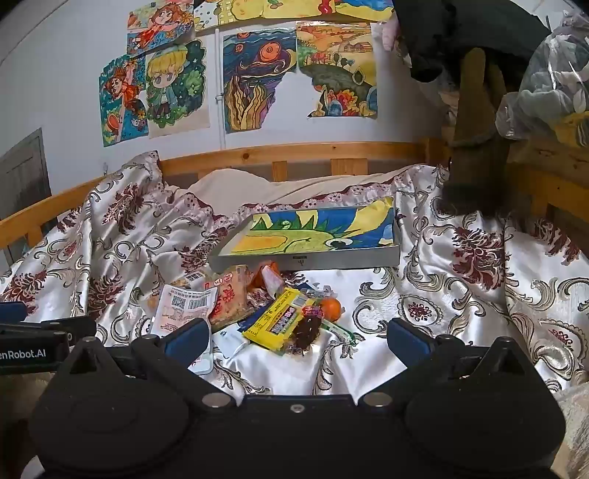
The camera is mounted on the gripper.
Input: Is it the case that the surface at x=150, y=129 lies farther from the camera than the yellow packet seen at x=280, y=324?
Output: Yes
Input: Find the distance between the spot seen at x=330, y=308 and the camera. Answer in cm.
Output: Approximately 36.9 cm
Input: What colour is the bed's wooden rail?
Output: Orange-brown
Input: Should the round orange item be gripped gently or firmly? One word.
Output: Gently
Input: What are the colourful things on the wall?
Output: Paintings or drawings
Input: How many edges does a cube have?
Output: A cube has twelve edges.
